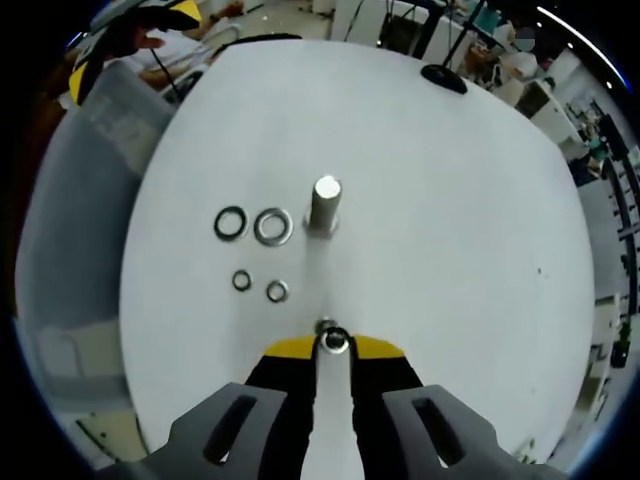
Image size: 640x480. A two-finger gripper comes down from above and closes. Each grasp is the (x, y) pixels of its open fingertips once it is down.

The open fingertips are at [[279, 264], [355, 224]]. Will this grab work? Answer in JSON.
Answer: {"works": false, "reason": "slips"}

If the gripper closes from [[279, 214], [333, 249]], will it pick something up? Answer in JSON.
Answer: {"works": false, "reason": "slips"}

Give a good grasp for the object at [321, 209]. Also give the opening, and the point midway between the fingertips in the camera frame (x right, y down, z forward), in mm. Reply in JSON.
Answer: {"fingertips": [[318, 249], [325, 171]], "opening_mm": 64, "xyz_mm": [-4, -27, 156]}

